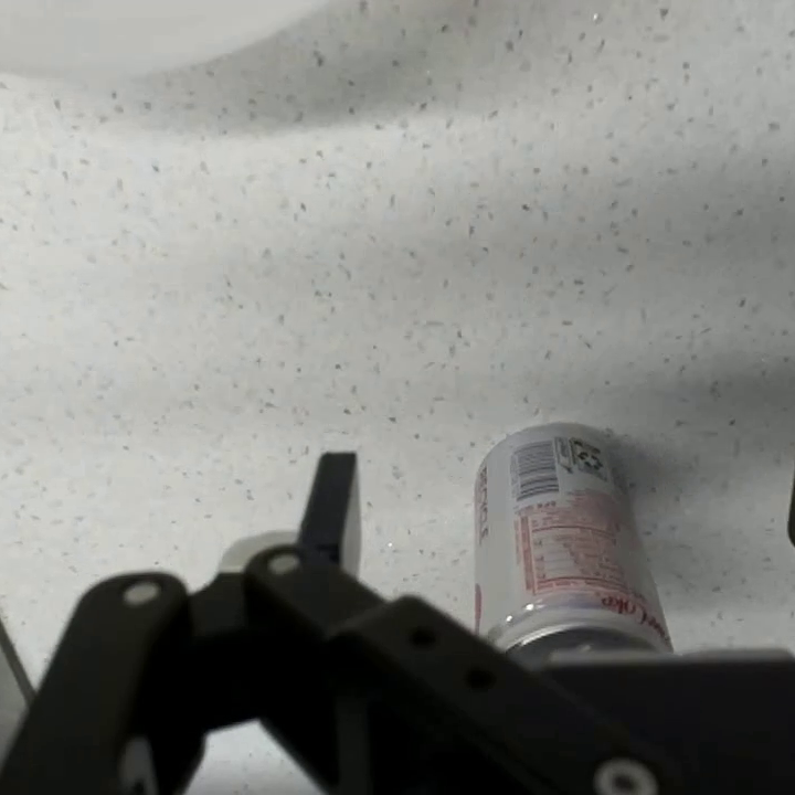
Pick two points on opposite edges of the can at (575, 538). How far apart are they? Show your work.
Real size ≈ 5.2 cm
Edges: (474, 544), (637, 536)
Apparent size = sqrt((637 - 474)^2 + (544 - 536)^2) = 163 px
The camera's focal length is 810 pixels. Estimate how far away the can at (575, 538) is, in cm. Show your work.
Depth = focal length * real size / apparent size = 810 * 5.2 / 163 = 25.8 cm
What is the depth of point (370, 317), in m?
0.287
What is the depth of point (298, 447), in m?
0.314
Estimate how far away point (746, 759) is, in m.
0.079
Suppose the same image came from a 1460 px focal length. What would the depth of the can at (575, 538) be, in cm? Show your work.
Depth = focal length * real size / apparent size = 1460 * 5.2 / 163 = 46.6 cm
